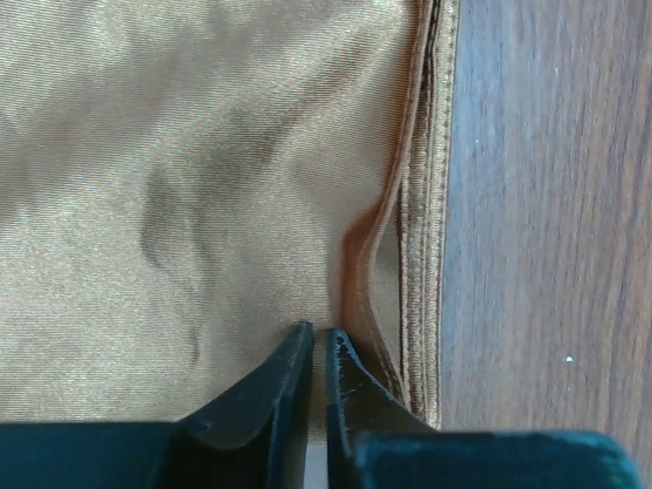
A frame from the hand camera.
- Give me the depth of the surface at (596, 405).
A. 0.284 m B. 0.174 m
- B
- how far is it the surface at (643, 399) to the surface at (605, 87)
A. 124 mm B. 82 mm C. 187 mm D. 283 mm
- A
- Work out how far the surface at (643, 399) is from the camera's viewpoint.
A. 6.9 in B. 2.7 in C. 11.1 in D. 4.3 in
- A
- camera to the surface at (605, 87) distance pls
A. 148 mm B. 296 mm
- A
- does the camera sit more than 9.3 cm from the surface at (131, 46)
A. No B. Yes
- B
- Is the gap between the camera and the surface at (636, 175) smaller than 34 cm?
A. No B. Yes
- B
